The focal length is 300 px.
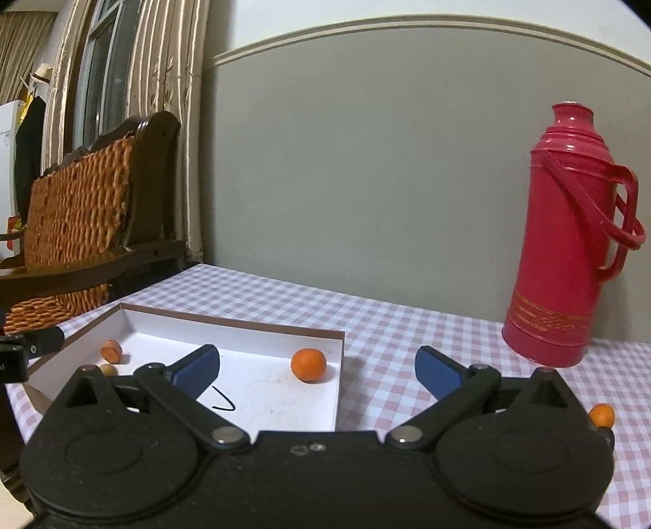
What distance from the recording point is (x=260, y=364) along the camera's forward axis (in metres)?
0.349

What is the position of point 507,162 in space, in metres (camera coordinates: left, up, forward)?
(-0.323, 0.191, 0.416)

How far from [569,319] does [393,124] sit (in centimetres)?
43.3

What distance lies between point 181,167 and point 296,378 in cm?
61.9

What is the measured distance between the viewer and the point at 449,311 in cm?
53.4

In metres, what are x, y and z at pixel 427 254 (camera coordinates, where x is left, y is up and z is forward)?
(-0.201, 0.036, 0.529)

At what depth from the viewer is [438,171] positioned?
1.576 feet

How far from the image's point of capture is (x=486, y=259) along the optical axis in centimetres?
47.8

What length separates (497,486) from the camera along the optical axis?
0.118 feet

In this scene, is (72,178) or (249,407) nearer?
(249,407)

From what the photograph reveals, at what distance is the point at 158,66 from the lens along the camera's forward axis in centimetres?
61.0

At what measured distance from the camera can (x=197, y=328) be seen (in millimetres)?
369

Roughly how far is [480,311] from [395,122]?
1.254 ft

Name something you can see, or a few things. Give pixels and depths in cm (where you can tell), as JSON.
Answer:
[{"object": "small orange", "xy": [309, 364], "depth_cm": 31.3}, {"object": "small brownish round fruit", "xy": [107, 370]}, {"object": "tall red thermos", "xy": [569, 243], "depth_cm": 28.2}]

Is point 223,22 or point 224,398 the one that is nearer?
point 224,398

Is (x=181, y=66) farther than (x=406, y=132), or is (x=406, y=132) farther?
(x=181, y=66)

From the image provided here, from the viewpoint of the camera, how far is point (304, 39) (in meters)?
0.511

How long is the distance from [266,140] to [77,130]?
173.1cm
